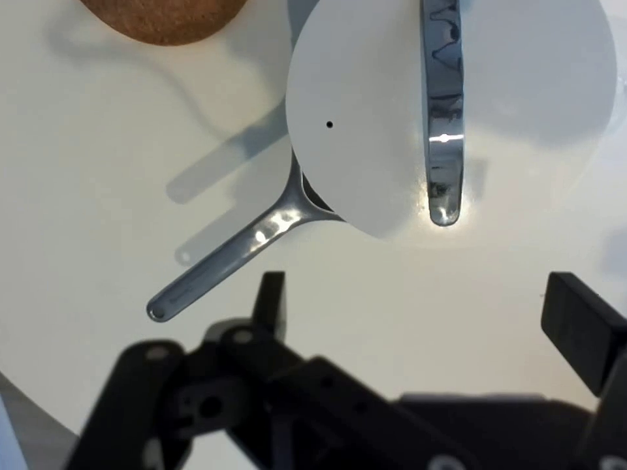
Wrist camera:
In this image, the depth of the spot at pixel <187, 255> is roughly 535mm.
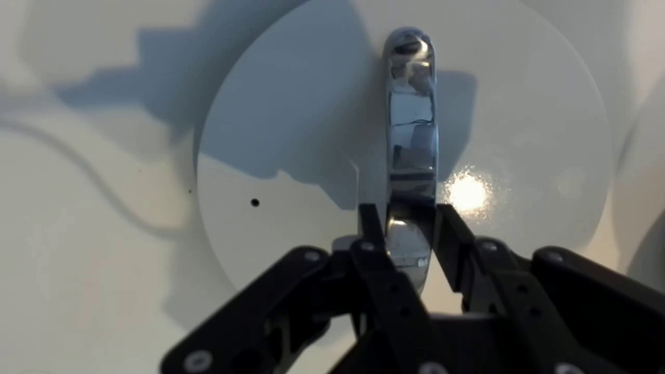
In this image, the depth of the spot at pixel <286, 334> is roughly 103mm.
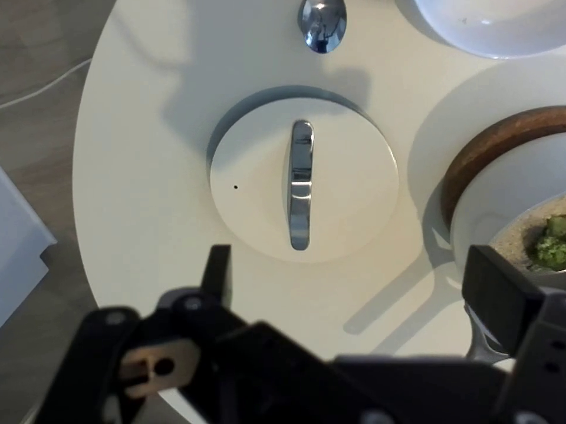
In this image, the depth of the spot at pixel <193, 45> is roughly 411mm.
